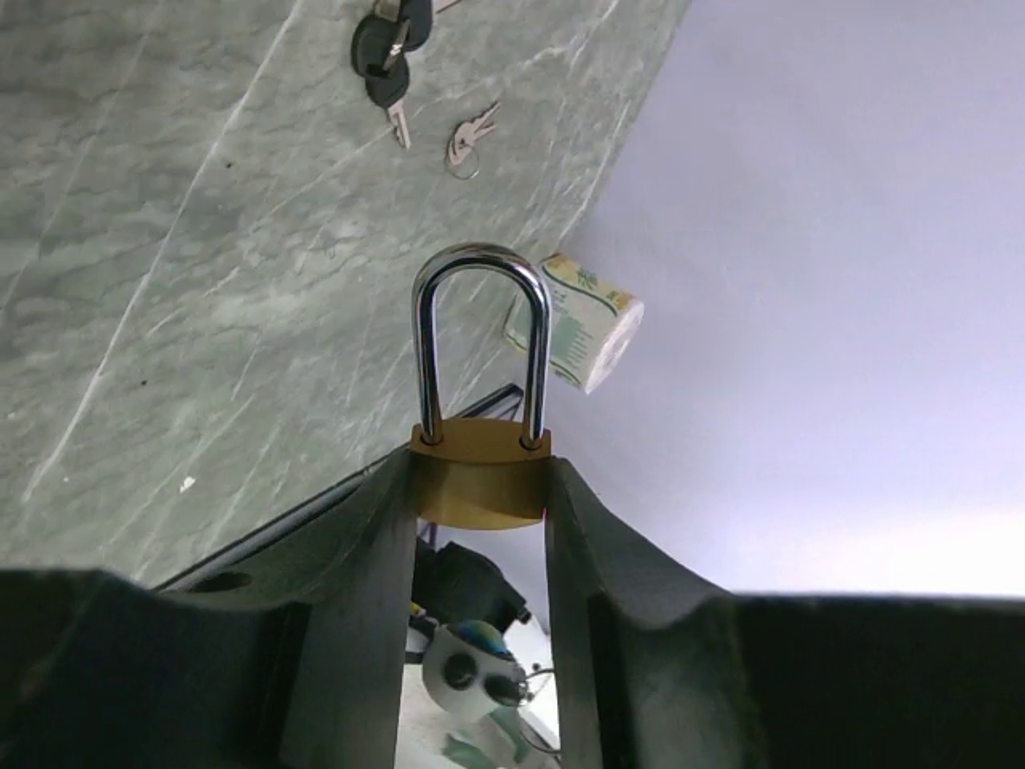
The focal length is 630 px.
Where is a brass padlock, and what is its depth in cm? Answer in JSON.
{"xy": [478, 468], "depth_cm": 12.8}
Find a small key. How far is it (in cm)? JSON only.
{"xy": [386, 92], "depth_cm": 27.1}
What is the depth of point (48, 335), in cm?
20.7
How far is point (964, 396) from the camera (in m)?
0.56
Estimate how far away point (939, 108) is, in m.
0.51
